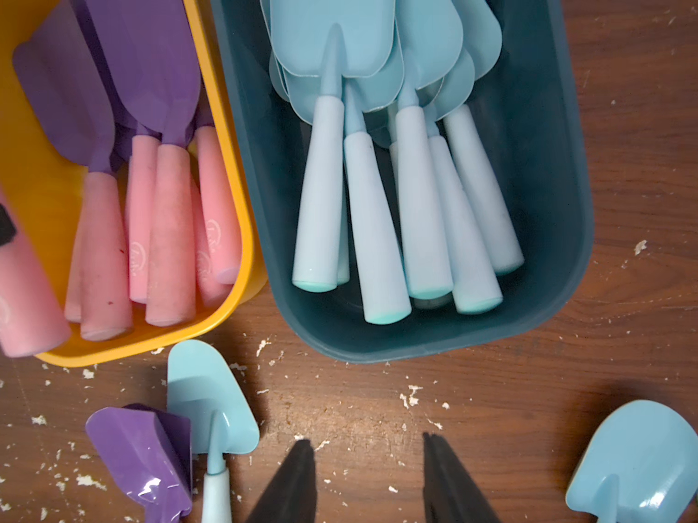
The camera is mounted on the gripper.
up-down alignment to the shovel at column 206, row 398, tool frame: 9.9 cm down.
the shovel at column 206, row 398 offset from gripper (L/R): 11.3 cm left.
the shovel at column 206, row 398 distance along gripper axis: 11.5 cm.
